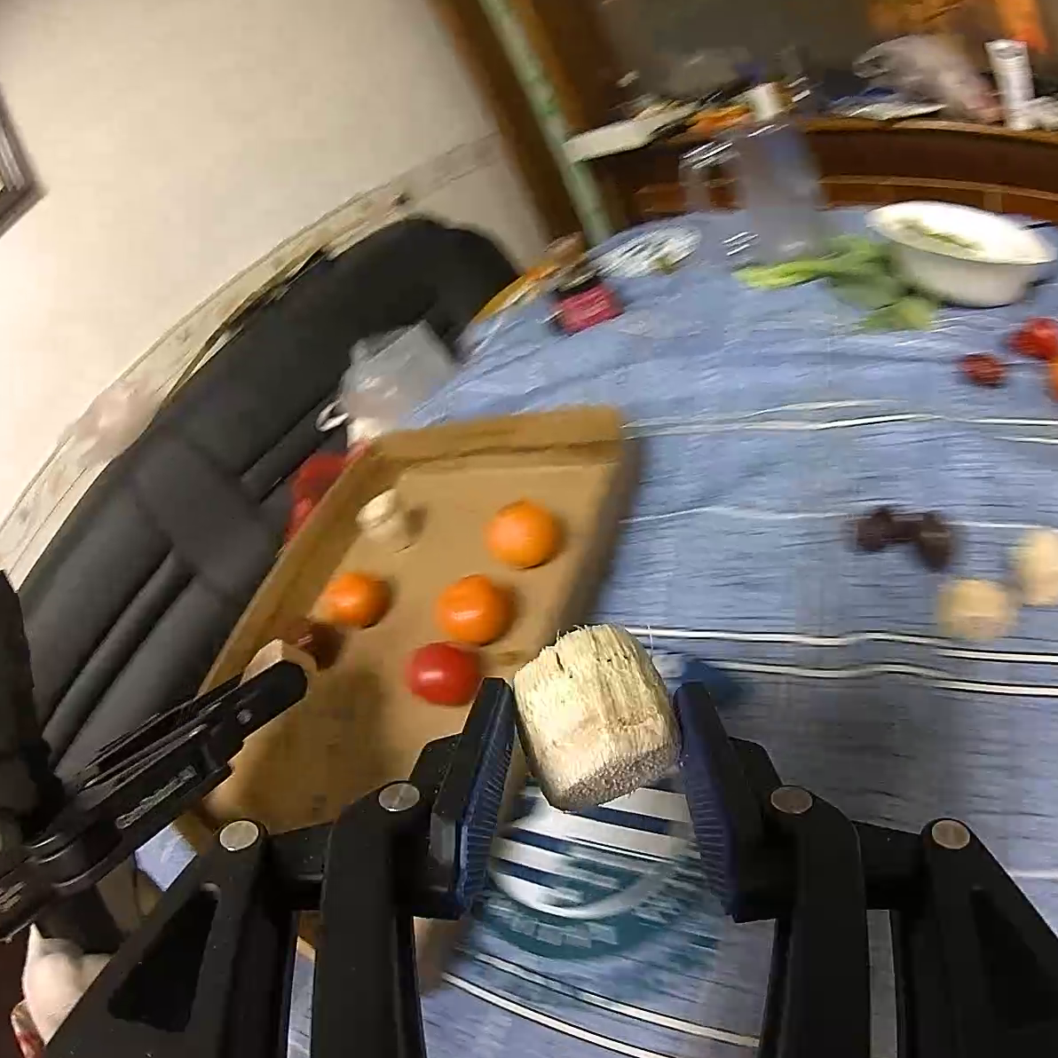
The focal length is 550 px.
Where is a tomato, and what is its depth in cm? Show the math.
Location: (441, 675)
Edge pixels: (432, 702), (454, 644)
Apparent span = √((454 − 432)² + (702 − 644)²) = 62 px
Physical span ≈ 2.8 cm
Depth = focal length × physical span ÷ apparent span = 550 × 2.8 ÷ 62 = 24.8 cm
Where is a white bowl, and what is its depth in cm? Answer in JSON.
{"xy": [993, 262], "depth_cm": 25.8}
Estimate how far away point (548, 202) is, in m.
1.31
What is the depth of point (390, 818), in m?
0.07
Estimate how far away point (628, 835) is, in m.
0.18
